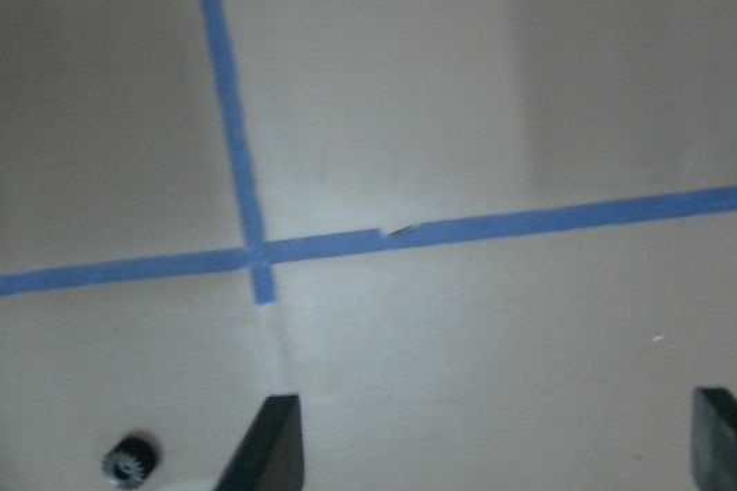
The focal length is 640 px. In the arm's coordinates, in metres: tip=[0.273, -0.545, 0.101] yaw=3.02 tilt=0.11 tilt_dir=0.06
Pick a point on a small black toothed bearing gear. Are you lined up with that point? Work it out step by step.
Small black toothed bearing gear: at (133, 459)
Going straight down, the gripper lands at: (503, 277)
Offset right in the image ~ -0.171 m
Offset up in the image ~ -0.087 m
Image right, in the arm's axes = (cos(yaw), sin(yaw)) = (cos(3.02), sin(3.02)) = (-0.993, 0.121)
Image up, in the arm's axes = (-sin(yaw), cos(yaw)) = (-0.121, -0.993)
Move = offset right * image right + offset up * image up = -0.171 * (-0.993, 0.121) + (-0.087) * (-0.121, -0.993) = (0.180, 0.066) m
Target = tip + move = (0.273, -0.545) + (0.180, 0.066) = (0.453, -0.479) m
Distance to move = sqrt(0.180**2 + 0.066**2) = 0.192 m
Lined up (within 0.02 m)? 0.192 >= 0.02, so no
